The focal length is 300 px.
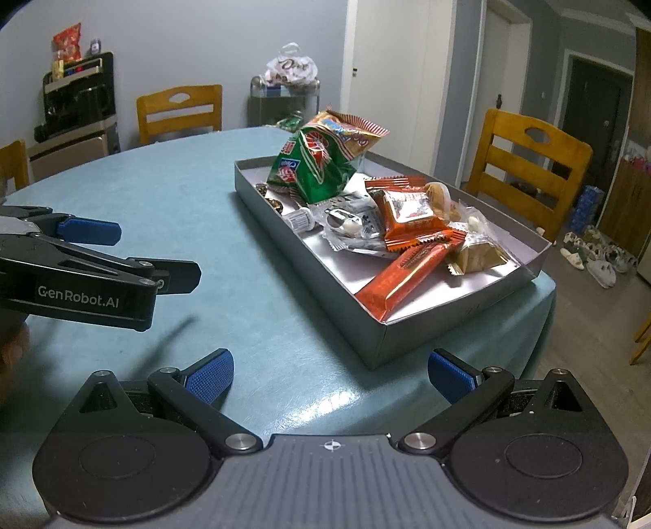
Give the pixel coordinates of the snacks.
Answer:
[399,220]

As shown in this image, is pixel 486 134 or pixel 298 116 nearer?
pixel 486 134

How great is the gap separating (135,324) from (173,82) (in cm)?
168.5

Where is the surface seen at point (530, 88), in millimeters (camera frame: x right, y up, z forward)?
(2205, 2099, 2350)

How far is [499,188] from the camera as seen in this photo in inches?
38.43

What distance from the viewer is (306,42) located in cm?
139.9

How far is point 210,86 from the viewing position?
1196mm

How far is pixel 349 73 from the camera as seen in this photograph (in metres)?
1.661

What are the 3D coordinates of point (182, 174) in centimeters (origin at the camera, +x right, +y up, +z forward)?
(-24.9, 16.6, 43.5)

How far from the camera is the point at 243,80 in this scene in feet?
4.514

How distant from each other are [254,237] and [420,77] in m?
2.462

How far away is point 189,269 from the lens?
162 millimetres

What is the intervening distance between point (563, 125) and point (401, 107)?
313.8 centimetres

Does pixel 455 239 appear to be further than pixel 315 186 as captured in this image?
No

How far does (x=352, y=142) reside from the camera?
30.3cm

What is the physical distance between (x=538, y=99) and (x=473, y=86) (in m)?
1.347

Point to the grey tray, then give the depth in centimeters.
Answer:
[309, 261], 19.8 centimeters

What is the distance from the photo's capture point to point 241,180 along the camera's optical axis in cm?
31.7

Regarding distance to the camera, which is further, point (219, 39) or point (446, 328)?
point (219, 39)
